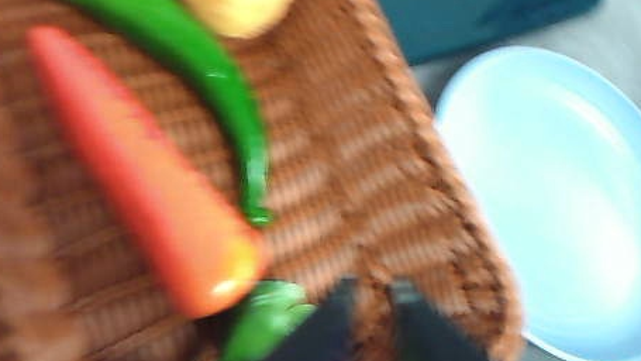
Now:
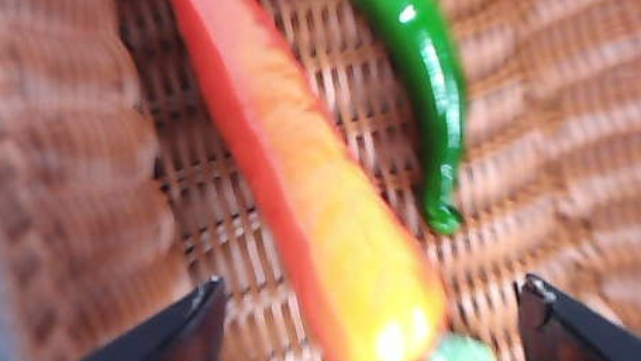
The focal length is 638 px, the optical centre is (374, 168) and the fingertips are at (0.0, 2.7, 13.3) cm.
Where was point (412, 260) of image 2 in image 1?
[240, 224]
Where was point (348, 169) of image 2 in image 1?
[189, 173]
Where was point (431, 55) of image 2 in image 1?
[239, 103]
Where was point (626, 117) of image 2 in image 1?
[371, 136]
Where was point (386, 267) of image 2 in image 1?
[222, 231]
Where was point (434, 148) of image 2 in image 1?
[249, 168]
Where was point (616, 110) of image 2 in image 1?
[366, 133]
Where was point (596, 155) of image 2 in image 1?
[359, 167]
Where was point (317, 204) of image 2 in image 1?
[168, 196]
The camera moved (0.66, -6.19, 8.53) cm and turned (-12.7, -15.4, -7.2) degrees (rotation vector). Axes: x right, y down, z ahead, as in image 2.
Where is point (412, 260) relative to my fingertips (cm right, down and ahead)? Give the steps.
In image 1: (240, 224)
Lens distortion: small
With the camera's turn undone = (240, 224) rotated by (12.7, 15.4, 7.2) degrees = (416, 75)
Parallax in y = 75 - 260 = -185 px
Pixels from centre = 75 - 168 = -93 px
Depth = (focal length * move down - pixels from centre * move ahead) / parallax = (638 * (-6.19) - (-93) * 8.53) / (-185) = (-3949.22 - (-793.29)) / (-185) = -3155.93 / (-185) = 17.1 cm
Right of the camera = (x - centre x) * depth / focal length = (412 - 374) * 17.1 / 638 = 1.0 cm
Down from the camera = (y - centre y) * depth / focal length = (260 - 168) * 17.1 / 638 = 2.5 cm
From the fingertips = (right, down, depth) - fingertips = (1.0, 2.5, 17.1) - (0.0, 2.7, 13.3) = (1.0, -0.2, 3.8) cm
Is that point where the fingertips would close? no
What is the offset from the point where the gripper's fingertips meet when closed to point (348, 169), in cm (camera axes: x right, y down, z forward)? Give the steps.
In image 1: (189, 173)
Lens distortion: small
With the camera's turn undone = (189, 173) rotated by (12.7, 15.4, 7.2) degrees = (373, 19)
Parallax in y = 19 - 169 = -150 px
Pixels from centre = 19 - 168 = -149 px
Depth = (focal length * move down - pixels from centre * move ahead) / parallax = (638 * (-6.19) - (-149) * 8.53) / (-150) = (-3949.22 - (-1270.97)) / (-150) = -2678.25 / (-150) = 17.9 cm
Right of the camera = (x - centre x) * depth / focal length = (348 - 374) * 17.9 / 638 = -0.7 cm
Down from the camera = (y - centre y) * depth / focal length = (169 - 168) * 17.9 / 638 = 0.0 cm
From the fingertips = (right, down, depth) - fingertips = (-0.7, 0.0, 17.9) - (0.0, 2.7, 13.3) = (-0.7, -2.7, 4.6) cm
Is that point where the fingertips would close? no
